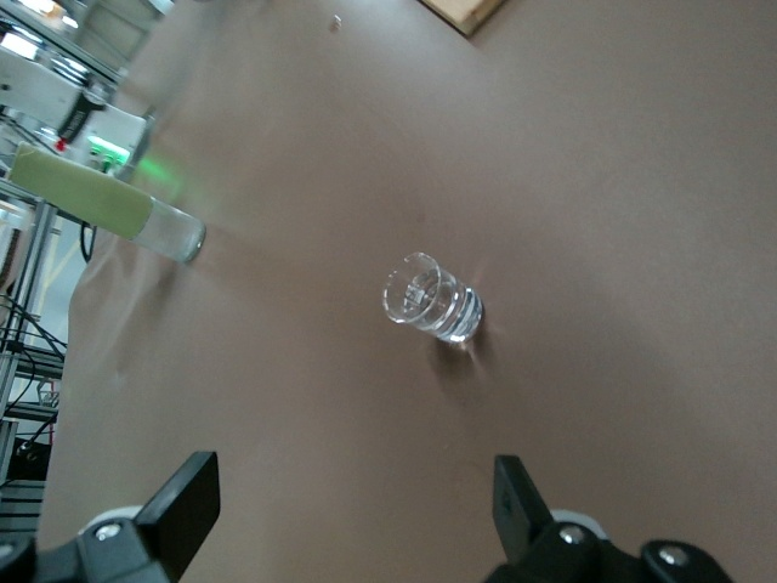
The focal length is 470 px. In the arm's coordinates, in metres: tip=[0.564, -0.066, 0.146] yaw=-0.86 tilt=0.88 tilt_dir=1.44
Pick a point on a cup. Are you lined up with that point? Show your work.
Cup: at (425, 298)
Where the gripper would land, going straight down: (542, 493)
Offset right in the image ≈ -0.050 m
Offset up in the image ≈ 0.132 m
Image right, in the arm's axes = (cos(yaw), sin(yaw)) = (cos(-0.86), sin(-0.86)) = (0.652, -0.758)
Image up, in the arm's axes = (-sin(yaw), cos(yaw)) = (0.758, 0.652)
Move = offset right · image right + offset up · image up = -0.050 · (0.652, -0.758) + 0.132 · (0.758, 0.652) = (0.067, 0.124) m
New position = tip + move = (0.564, -0.066) + (0.067, 0.124) = (0.631, 0.058) m
Length of the move = √(0.067² + 0.124²) = 0.141 m
Lined up (within 0.02 m)? 0.141 ≥ 0.02, so no
